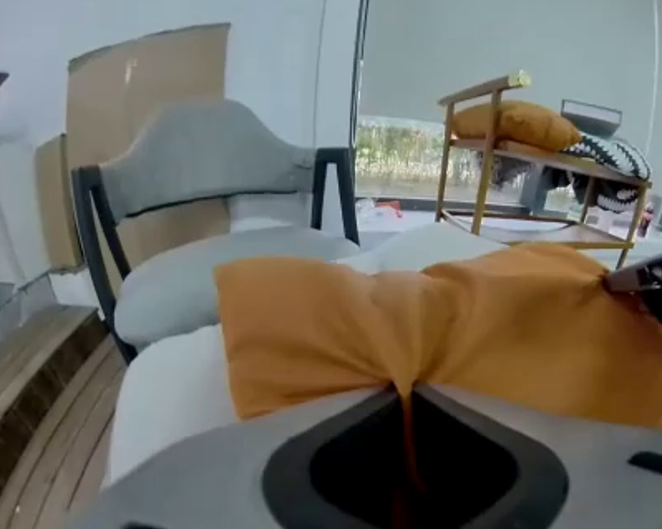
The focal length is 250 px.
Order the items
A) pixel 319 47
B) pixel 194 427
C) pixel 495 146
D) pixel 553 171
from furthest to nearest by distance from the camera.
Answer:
pixel 553 171 → pixel 319 47 → pixel 495 146 → pixel 194 427

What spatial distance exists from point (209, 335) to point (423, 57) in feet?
3.444

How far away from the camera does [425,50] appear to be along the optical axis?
71.2cm

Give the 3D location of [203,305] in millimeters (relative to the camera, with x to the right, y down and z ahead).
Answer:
(-177, 55, 346)

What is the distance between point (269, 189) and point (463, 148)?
1.768ft

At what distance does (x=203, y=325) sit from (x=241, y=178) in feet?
1.576

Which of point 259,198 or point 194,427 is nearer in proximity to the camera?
point 194,427

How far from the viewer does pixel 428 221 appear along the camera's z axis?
3.009 feet

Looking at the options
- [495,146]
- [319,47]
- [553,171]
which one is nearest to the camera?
[495,146]

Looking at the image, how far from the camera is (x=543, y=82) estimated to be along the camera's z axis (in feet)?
2.206

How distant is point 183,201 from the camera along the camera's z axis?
0.641 meters

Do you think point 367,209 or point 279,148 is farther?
point 367,209

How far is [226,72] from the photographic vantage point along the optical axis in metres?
0.631

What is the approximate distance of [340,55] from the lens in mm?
579

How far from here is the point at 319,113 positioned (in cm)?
65.0

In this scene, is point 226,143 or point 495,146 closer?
point 495,146

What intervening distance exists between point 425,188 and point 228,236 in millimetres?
806

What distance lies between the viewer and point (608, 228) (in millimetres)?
749

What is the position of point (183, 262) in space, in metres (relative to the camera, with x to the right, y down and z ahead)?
(-0.285, -0.003, 0.481)

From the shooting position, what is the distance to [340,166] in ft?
1.790

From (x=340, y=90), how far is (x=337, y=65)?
71mm

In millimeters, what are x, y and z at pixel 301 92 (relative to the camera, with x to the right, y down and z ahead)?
(-107, -479, 646)

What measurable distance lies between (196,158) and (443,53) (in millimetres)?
900
